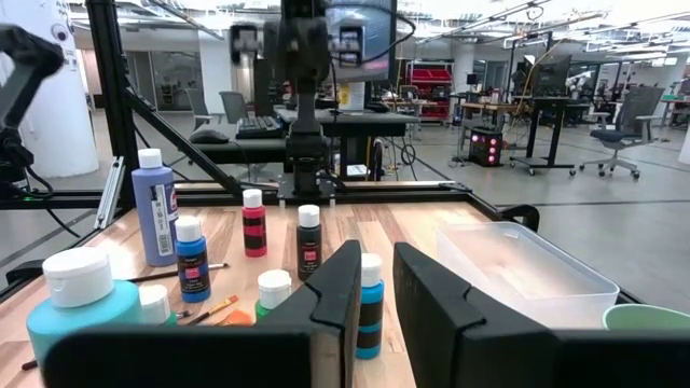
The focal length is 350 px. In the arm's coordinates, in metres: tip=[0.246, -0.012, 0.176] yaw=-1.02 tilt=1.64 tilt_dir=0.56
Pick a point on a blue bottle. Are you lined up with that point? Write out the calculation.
Blue bottle: pixel (369, 302)
Where the gripper would land if lowered vertically: below the picture
Error right in the picture ≈ 0.013 m
Error up in the picture ≈ 0.180 m
Picture right, in the arm's axes = (cos(yaw), sin(yaw)) = (cos(-1.02), sin(-1.02)) = (0.523, -0.852)
Picture up, in the arm's axes = (-sin(yaw), cos(yaw)) = (0.852, 0.523)
Move = error right × picture right + error up × picture up = 0.013 × (0.523, -0.852) + 0.180 × (0.852, 0.523) = (0.160, 0.083) m
Target = tip + move = (0.246, -0.012) + (0.160, 0.083) = (0.406, 0.071) m
Length of the move = √(0.160² + 0.083²) = 0.180 m
Lined up (within 0.02 m)? 0.180 ≥ 0.02, so no
